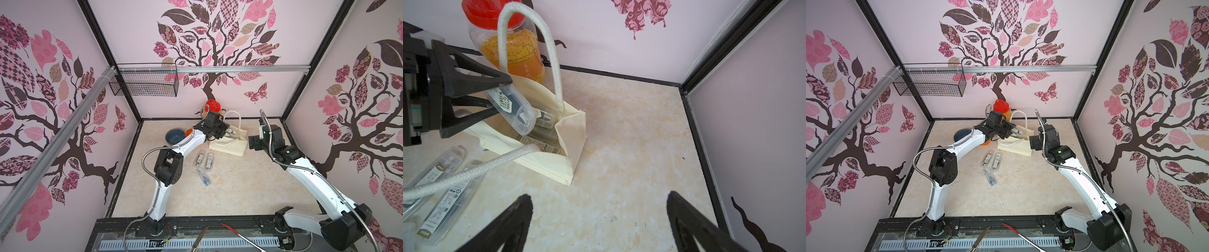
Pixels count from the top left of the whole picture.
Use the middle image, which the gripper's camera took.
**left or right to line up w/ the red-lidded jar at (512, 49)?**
left

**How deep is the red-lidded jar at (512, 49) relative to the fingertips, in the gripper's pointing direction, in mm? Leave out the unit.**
292

